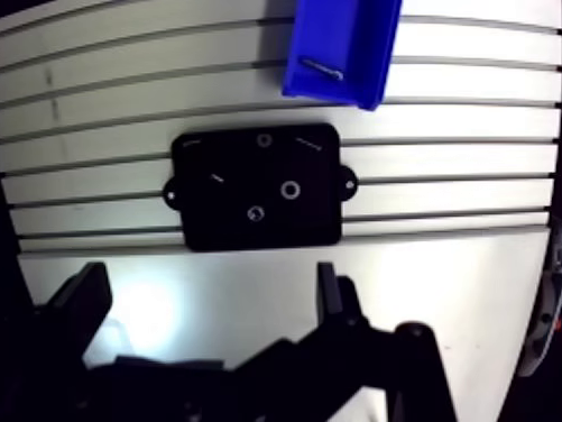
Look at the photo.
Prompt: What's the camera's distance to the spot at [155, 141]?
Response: About 52 centimeters from the camera.

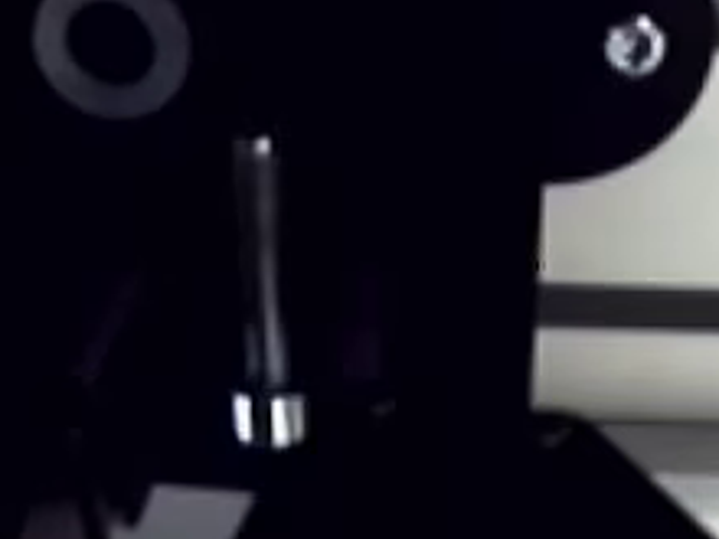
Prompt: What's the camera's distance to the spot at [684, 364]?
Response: About 20 centimeters from the camera.

